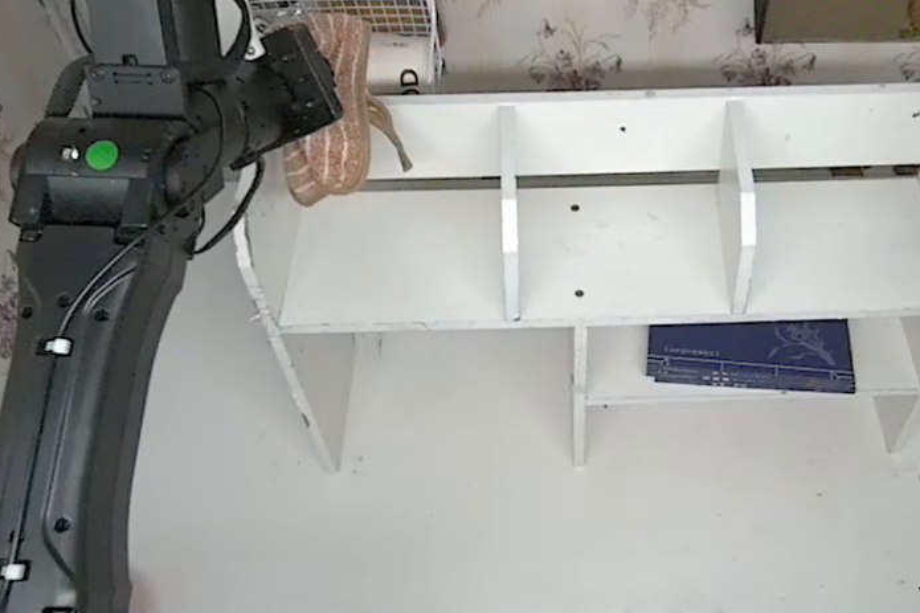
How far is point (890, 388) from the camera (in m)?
0.886
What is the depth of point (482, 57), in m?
1.147
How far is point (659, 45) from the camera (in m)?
1.137
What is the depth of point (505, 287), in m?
0.743
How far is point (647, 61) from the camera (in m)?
1.178
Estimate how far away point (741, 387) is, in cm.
88.5
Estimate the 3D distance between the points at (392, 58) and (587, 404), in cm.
38.8
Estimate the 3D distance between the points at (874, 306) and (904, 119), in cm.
16.0
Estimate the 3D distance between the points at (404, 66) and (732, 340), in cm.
41.5
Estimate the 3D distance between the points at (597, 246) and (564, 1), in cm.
39.3
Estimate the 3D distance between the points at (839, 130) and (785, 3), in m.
0.224
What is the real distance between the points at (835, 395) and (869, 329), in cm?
8.1
